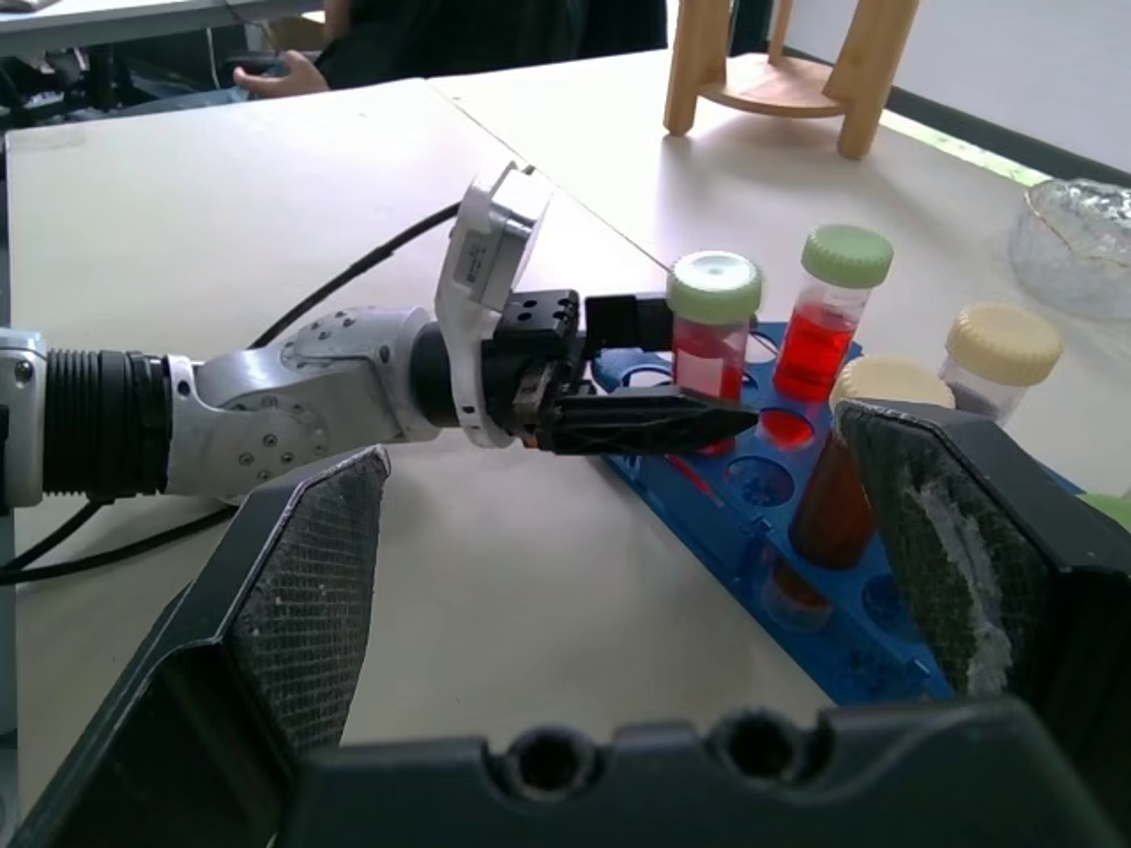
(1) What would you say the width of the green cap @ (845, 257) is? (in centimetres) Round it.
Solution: around 3 cm
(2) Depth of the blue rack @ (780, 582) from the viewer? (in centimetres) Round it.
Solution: around 25 cm
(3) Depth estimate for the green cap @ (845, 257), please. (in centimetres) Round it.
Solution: around 26 cm
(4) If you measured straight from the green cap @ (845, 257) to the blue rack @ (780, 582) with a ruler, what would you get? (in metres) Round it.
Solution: around 0.12 m
